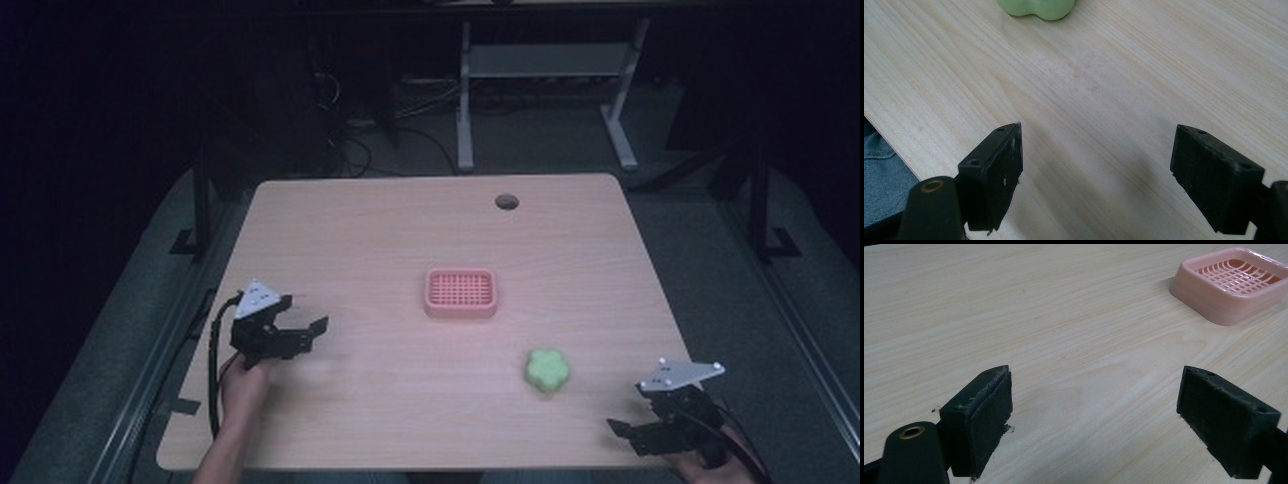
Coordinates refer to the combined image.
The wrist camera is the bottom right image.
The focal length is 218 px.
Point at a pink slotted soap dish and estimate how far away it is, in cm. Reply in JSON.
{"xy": [1231, 283], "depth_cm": 25.3}
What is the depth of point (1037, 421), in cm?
15.0
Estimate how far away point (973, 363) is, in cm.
17.9
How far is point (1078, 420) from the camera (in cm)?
15.2
